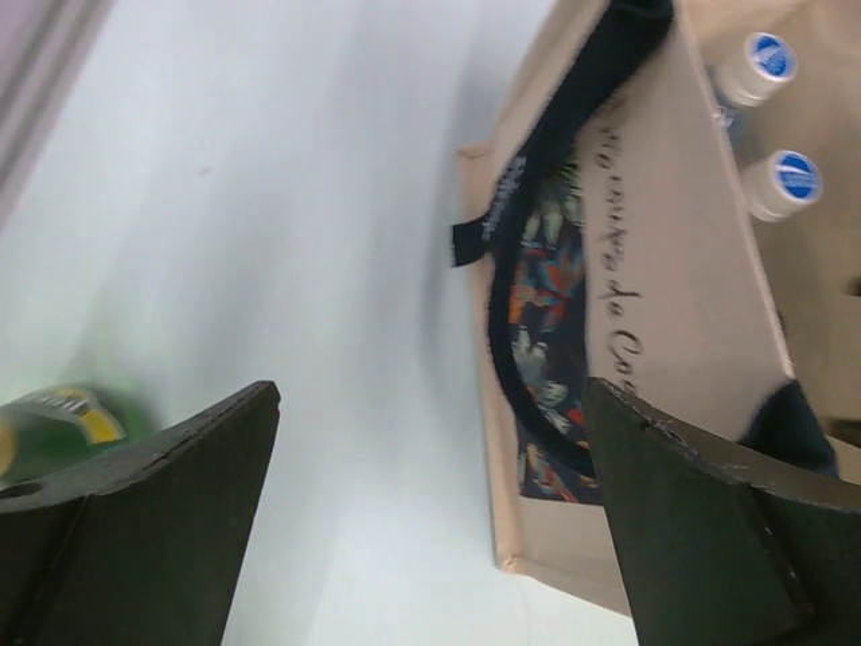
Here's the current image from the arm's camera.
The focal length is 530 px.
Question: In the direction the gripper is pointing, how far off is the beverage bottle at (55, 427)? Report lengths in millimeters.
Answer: roughly 23 millimeters

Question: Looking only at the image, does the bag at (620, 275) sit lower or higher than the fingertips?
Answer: higher

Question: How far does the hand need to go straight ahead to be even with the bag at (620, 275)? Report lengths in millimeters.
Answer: roughly 80 millimeters

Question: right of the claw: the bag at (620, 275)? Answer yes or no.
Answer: yes

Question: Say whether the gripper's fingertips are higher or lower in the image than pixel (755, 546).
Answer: higher

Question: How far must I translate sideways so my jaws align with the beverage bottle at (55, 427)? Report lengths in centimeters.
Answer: left 15 centimeters

